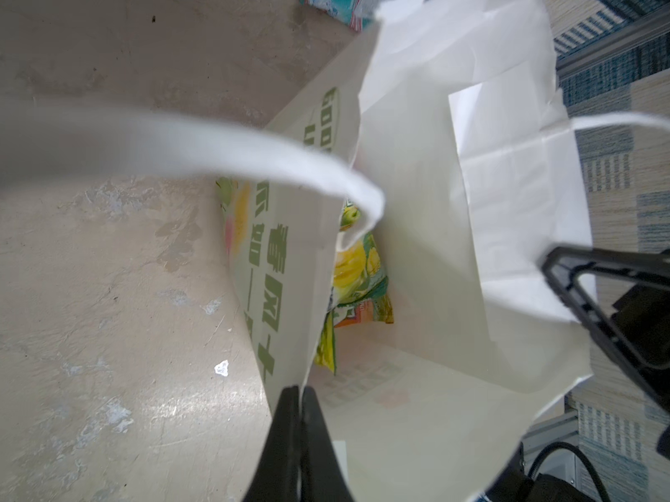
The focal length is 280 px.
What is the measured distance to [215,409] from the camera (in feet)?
1.034

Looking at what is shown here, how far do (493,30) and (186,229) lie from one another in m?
0.304

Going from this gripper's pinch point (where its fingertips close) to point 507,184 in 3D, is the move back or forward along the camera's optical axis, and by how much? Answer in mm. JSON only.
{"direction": "forward", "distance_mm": 81}

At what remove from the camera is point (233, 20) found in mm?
330

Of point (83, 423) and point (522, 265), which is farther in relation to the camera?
point (83, 423)

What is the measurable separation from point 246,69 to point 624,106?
779mm

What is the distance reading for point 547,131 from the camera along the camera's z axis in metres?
0.160

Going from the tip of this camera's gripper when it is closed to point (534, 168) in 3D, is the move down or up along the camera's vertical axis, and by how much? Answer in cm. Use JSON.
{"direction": "up", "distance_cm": 9.1}

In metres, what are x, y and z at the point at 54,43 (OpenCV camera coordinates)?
(-0.280, -0.195, 0.242)

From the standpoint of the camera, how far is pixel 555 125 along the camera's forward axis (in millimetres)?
159

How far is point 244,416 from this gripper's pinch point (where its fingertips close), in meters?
0.291

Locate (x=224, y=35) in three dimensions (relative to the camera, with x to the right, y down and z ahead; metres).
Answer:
(-0.136, -0.248, 0.325)

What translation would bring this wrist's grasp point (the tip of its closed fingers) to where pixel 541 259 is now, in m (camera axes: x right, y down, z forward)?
(0.130, -0.044, 0.084)

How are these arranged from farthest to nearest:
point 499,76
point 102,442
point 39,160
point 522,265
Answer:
1. point 102,442
2. point 39,160
3. point 522,265
4. point 499,76

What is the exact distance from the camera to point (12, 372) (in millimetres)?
227

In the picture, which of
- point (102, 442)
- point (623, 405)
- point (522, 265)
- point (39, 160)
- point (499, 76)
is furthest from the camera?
point (623, 405)

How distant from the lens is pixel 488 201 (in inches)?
7.29

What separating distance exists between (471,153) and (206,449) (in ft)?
1.233

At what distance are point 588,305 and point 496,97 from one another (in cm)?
12.1

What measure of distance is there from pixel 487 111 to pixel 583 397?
0.801 m

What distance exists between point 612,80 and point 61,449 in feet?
3.562

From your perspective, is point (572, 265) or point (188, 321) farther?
point (188, 321)

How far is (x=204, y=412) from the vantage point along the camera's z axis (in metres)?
0.310

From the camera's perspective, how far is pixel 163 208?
290 mm

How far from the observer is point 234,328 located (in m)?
0.327

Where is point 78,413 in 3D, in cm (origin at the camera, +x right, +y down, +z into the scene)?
(-25.4, 15.2, 25.1)

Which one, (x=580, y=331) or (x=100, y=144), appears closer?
(x=580, y=331)
